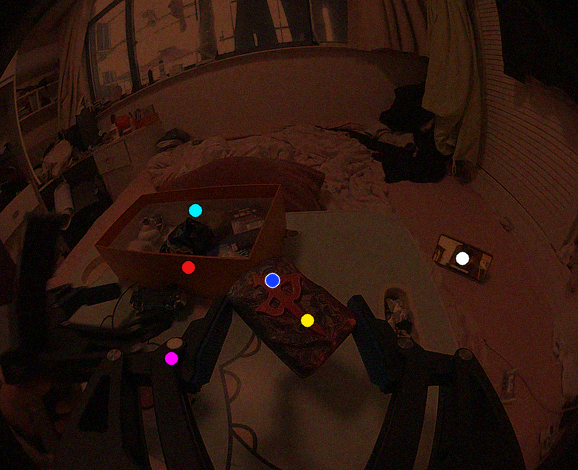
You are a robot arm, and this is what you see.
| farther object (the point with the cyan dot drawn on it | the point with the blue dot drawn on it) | the point with the cyan dot drawn on it |
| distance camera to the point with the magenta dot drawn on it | 6 cm |
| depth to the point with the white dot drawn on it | 40 cm |
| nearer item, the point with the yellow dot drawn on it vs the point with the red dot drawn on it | the point with the yellow dot drawn on it |
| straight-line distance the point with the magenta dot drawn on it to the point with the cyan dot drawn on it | 27 cm |
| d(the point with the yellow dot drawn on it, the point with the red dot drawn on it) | 14 cm |
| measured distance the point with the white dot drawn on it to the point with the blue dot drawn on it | 50 cm |
